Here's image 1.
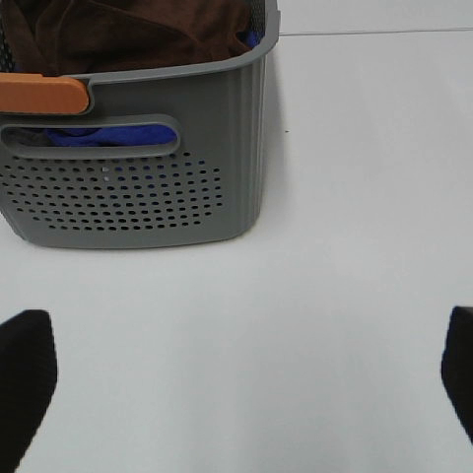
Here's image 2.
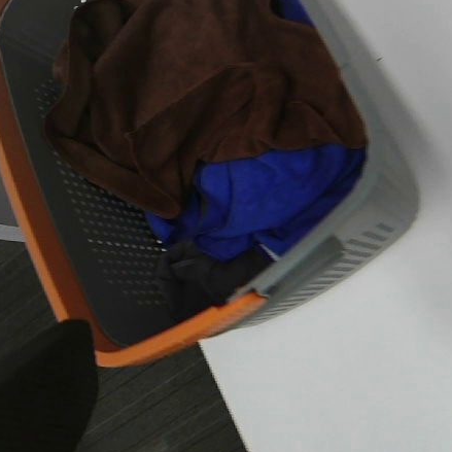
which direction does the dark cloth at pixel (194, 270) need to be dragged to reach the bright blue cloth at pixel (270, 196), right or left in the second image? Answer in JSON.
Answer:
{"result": "right"}
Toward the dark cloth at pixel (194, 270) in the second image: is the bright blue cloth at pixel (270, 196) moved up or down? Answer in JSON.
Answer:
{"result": "down"}
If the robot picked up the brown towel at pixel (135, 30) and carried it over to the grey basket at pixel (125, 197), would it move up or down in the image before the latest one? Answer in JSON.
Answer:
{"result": "down"}
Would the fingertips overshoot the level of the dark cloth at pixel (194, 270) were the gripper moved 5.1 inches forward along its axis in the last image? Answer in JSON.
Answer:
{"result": false}
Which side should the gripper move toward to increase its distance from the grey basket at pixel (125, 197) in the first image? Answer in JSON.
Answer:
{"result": "right"}
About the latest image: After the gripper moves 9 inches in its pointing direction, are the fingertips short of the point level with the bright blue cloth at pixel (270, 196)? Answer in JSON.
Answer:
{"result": true}
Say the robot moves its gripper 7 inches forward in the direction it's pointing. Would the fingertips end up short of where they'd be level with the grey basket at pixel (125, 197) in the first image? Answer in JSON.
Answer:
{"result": true}
